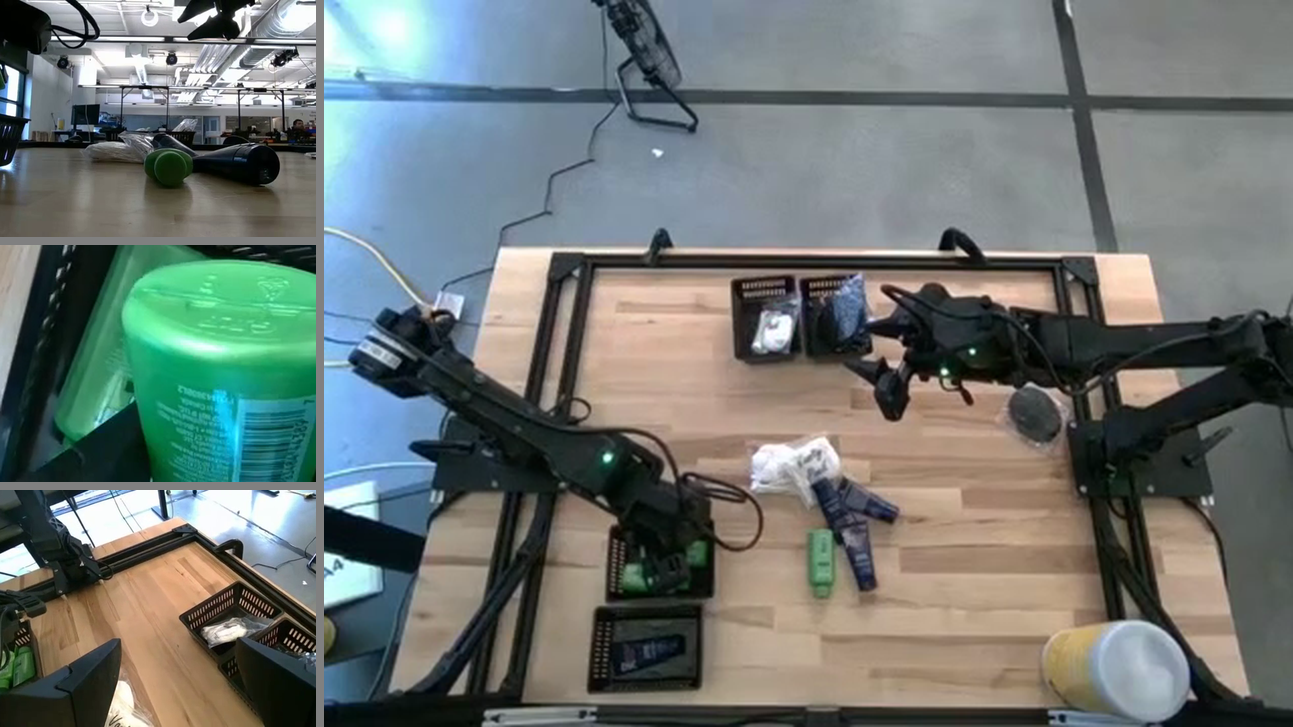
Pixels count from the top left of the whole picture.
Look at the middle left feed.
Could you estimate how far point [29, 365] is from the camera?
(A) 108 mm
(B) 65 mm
(A) 108 mm
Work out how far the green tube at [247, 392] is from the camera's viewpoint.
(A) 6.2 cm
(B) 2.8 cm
(A) 6.2 cm
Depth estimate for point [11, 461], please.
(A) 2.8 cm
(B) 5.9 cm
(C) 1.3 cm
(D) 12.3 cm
(D) 12.3 cm
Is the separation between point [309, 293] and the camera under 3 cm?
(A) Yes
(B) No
(B) No
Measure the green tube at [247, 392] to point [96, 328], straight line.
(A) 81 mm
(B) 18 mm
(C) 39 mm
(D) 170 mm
(A) 81 mm
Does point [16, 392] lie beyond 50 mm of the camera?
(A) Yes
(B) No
(A) Yes
